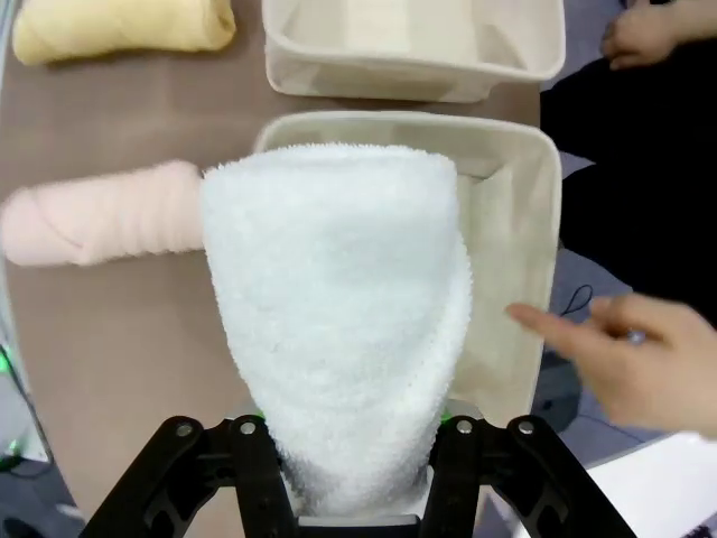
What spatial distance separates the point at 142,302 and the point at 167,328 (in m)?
0.037

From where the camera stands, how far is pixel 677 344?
7.19 inches

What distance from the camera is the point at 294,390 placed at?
0.097m

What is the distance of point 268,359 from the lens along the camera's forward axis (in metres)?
0.096

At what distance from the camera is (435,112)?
37.0 cm

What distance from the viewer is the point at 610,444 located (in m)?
1.673

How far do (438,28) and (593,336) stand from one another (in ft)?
1.029

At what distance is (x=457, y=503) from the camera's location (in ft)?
0.271

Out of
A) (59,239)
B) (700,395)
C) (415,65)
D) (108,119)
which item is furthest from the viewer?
(108,119)

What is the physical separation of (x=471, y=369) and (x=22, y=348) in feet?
1.671

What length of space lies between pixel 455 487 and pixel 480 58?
380mm

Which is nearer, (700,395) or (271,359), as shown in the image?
(271,359)

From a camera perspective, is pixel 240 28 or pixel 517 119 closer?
pixel 240 28

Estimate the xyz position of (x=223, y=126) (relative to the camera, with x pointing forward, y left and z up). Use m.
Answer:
(0.337, 0.123, 0.137)

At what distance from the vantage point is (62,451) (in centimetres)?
38.8

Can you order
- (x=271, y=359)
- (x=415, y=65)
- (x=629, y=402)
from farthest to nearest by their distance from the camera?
1. (x=415, y=65)
2. (x=629, y=402)
3. (x=271, y=359)

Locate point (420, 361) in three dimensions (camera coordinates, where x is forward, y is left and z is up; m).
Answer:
(0.100, -0.016, -0.021)

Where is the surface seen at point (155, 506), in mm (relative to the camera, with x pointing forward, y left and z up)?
(78, 49, -55)

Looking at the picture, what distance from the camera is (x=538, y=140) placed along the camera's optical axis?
0.270m

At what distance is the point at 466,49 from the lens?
1.148 ft

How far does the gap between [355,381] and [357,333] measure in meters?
0.013

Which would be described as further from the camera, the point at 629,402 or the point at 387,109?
the point at 387,109

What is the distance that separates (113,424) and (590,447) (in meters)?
2.022
